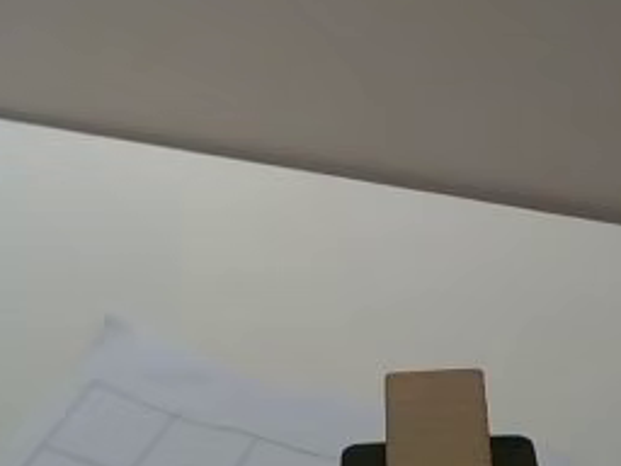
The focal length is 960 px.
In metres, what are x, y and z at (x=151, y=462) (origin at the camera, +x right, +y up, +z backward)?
(-0.061, -0.090, -0.384)

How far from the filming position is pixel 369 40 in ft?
1.540

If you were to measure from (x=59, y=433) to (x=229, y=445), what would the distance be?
0.072 m

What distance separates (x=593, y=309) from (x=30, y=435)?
24.4 centimetres

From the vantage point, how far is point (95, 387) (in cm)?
41.9

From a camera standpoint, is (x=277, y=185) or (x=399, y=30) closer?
(x=399, y=30)

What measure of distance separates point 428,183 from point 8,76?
0.881 ft

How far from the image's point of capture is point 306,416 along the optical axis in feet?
1.285

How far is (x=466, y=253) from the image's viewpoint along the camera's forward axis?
0.453 metres

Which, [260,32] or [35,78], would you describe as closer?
[260,32]

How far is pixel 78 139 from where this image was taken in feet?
1.873

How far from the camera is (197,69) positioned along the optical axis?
1.737 ft

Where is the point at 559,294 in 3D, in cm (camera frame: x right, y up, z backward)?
(11.3, -2.8, -42.4)

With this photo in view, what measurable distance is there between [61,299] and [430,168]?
194 mm

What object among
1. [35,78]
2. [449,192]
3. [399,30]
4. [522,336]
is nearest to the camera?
[522,336]

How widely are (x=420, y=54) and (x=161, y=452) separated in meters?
0.220

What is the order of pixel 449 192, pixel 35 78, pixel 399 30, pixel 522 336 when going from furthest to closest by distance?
pixel 35 78 → pixel 449 192 → pixel 399 30 → pixel 522 336

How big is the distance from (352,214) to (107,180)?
141mm

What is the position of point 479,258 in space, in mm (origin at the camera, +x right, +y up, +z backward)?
(80, -12, -449)

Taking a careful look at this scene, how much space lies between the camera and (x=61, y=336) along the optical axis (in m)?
0.446

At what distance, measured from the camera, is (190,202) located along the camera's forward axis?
510mm

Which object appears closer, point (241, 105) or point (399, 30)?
point (399, 30)

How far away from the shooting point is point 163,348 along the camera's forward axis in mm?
431
